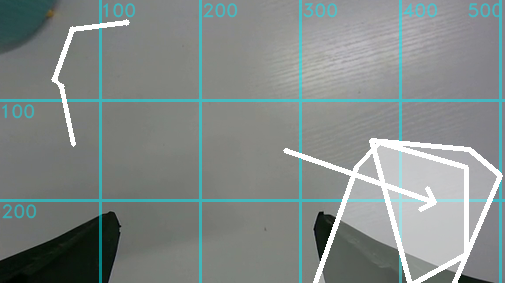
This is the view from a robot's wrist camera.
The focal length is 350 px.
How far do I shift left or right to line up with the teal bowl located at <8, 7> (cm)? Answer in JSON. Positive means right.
{"right_cm": -14.9}
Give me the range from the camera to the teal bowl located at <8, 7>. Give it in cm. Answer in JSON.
{"value_cm": 24.1}
